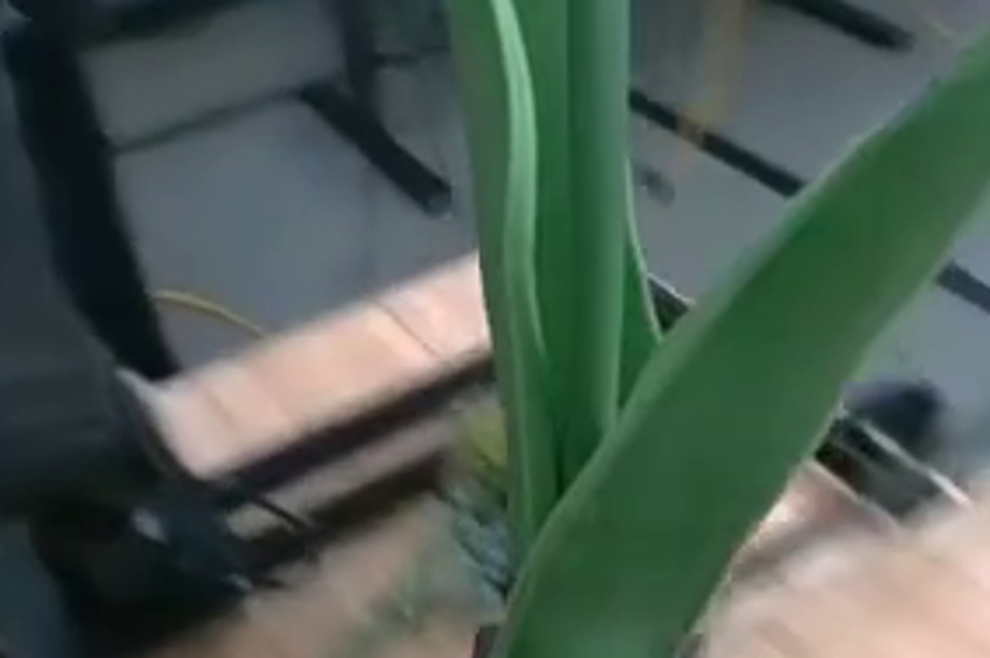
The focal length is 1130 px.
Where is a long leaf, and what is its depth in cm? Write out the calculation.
Position in the image: (736, 397)
Edge pixels: (700, 303), (837, 395)
Size in pixels = sqrt((837 - 700)^2 + (395 - 303)^2) = 165 px
Real size ≈ 1.2 cm
Depth = focal length * real size / size in pixels = 1130 * 1.2 / 165 = 8.2 cm
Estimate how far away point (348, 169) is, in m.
2.648
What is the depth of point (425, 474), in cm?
63.3
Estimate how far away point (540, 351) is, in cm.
9.4
